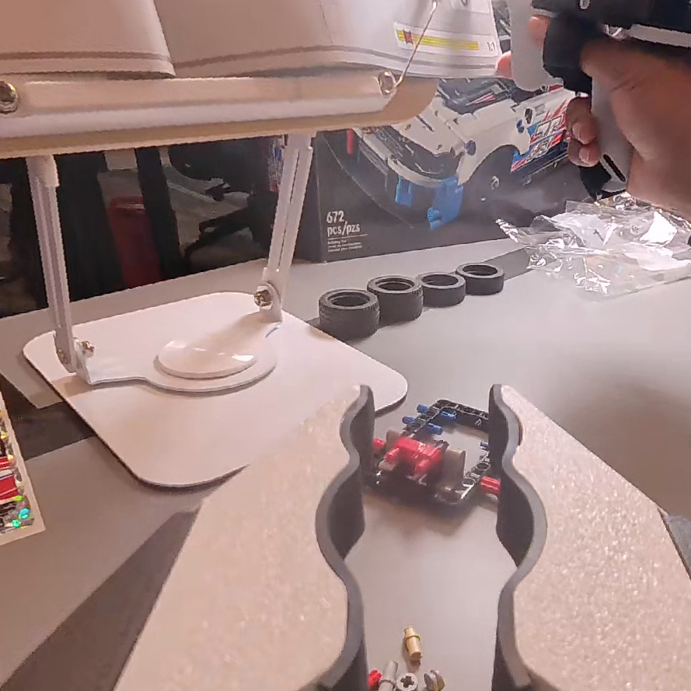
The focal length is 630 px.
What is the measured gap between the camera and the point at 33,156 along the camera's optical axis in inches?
12.38

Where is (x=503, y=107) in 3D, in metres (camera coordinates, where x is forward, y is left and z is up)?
(0.632, -0.157, 0.221)

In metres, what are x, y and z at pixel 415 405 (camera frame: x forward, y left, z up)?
(0.375, -0.044, -0.039)

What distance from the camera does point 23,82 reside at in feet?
0.87

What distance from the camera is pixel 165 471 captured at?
317 millimetres

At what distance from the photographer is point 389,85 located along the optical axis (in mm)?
372

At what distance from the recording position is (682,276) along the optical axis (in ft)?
1.86

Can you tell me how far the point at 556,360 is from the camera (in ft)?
1.38

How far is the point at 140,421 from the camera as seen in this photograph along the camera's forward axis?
1.180 ft

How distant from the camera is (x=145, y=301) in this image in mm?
537

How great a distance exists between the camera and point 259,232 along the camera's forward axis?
648 mm

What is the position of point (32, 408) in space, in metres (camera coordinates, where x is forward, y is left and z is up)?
(0.384, 0.174, -0.041)
